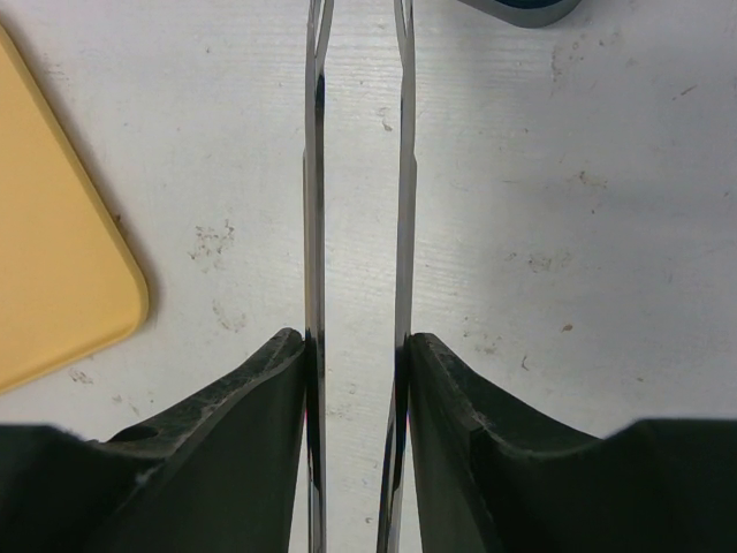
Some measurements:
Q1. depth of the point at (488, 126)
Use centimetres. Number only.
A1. 22.9

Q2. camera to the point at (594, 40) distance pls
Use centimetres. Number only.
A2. 20.6

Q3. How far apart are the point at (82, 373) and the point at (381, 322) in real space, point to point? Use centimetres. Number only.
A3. 24.3

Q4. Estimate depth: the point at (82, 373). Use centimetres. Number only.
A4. 36.8

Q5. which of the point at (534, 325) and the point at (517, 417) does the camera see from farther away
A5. point at (534, 325)

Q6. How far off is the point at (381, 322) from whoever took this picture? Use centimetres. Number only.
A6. 27.8

